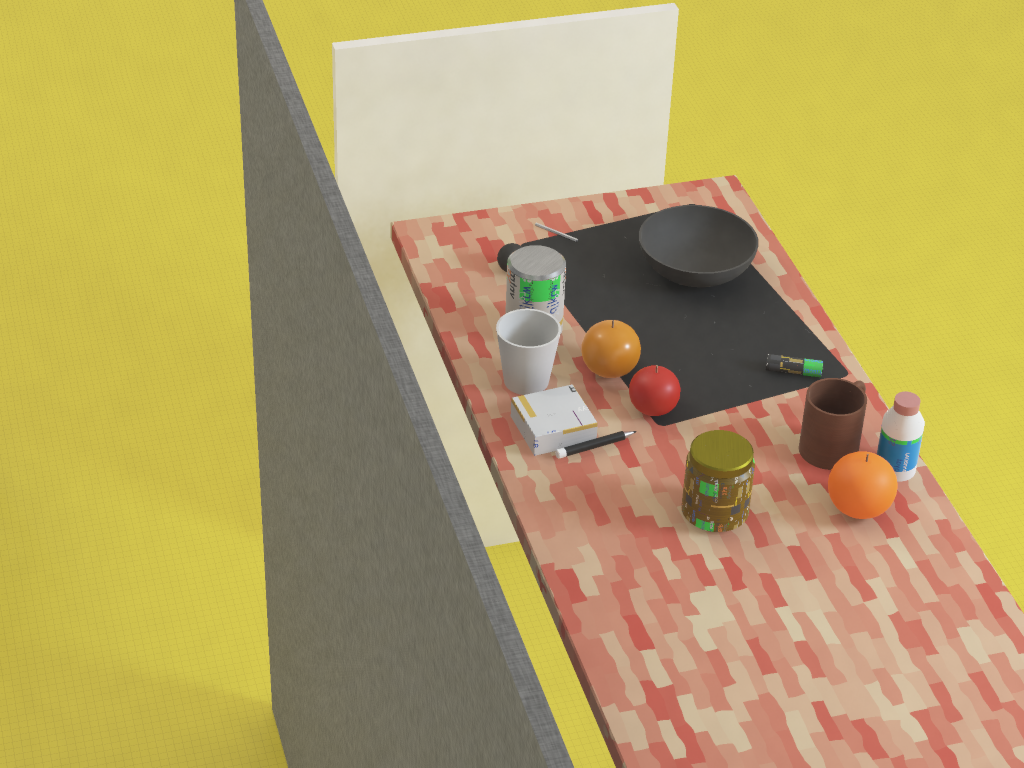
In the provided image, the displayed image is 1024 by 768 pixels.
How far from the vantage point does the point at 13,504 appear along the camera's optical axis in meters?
3.943

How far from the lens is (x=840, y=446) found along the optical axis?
2637 mm

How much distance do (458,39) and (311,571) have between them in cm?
84.7

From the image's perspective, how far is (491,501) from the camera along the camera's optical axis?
3830mm

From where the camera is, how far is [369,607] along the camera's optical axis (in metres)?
2.472

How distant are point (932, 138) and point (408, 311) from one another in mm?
1890

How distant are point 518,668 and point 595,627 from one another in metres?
0.620

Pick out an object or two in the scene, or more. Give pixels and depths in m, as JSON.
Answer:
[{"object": "can", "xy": [536, 281], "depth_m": 2.763}, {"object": "battery", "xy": [794, 365], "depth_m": 2.788}]

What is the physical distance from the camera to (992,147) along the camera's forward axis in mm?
4969

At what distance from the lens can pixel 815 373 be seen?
9.143 ft

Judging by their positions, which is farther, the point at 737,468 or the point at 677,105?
the point at 677,105

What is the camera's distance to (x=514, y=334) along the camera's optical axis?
2.763 meters

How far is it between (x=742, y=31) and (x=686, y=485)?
297.5 cm

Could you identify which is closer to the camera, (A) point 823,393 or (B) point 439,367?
(A) point 823,393

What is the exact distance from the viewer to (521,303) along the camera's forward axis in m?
2.790

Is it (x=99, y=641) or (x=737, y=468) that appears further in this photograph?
(x=99, y=641)

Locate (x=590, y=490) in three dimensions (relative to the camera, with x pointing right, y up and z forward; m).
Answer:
(0.092, -0.125, 2.617)

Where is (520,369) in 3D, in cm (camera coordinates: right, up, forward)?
(1.0, 1.8, 272.1)
